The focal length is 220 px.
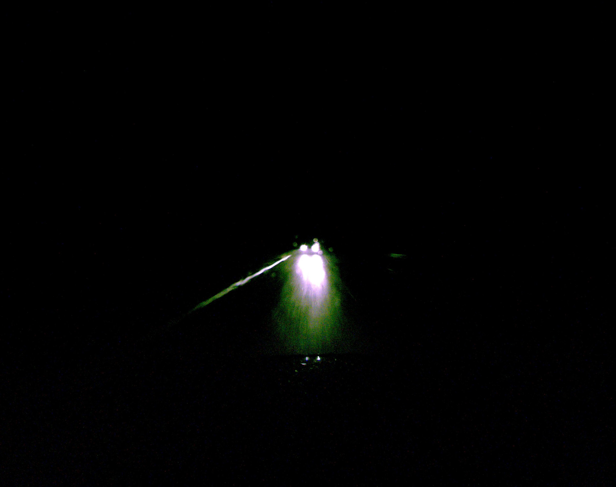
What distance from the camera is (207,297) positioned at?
20.9 feet

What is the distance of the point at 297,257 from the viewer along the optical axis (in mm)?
23451

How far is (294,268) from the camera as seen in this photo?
1370 cm

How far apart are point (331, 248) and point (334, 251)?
34.8 ft

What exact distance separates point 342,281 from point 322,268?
470 cm

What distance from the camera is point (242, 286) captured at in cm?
852

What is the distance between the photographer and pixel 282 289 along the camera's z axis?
7785 mm

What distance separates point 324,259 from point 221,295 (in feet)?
46.0

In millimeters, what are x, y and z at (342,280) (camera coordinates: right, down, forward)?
(1472, 1492, 9502)

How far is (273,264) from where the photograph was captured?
15434 mm

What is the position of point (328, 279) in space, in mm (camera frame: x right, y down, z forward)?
(904, 1518, 9958)

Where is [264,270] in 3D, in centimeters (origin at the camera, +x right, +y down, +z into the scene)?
(-259, 142, 1252)

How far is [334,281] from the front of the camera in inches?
363

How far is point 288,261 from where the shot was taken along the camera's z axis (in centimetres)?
1845

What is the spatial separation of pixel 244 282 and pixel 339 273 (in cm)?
490

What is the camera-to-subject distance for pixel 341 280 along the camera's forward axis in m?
9.54
